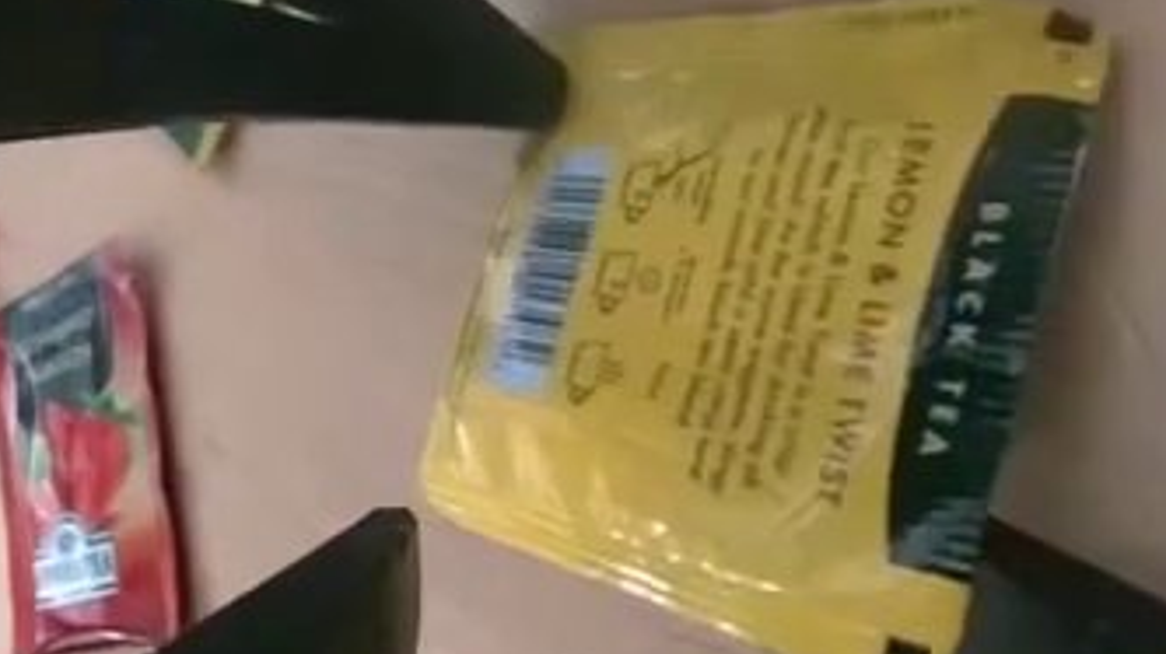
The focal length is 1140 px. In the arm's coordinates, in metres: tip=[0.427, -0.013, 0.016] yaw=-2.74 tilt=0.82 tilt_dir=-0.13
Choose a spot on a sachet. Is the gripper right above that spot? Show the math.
Sachet: pixel (754, 278)
Going straight down, the gripper lands at: (734, 561)
Gap right in the image ≈ -0.001 m
Gap up in the image ≈ 0.029 m
Image right, in the arm's axes = (cos(yaw), sin(yaw)) = (cos(-2.74), sin(-2.74)) = (-0.920, -0.391)
Image up, in the arm's axes = (-sin(yaw), cos(yaw)) = (0.391, -0.920)
Move = gap right × image right + gap up × image up = -0.001 × (-0.920, -0.391) + 0.029 × (0.391, -0.920) = (0.012, -0.026) m
Goal = tip + move = (0.427, -0.013) + (0.012, -0.026) = (0.439, -0.039) m
Distance to move = √(0.012² + (-0.026)²) = 0.029 m
Lined up (within 0.02 m)? 0.029 ≥ 0.02, so no
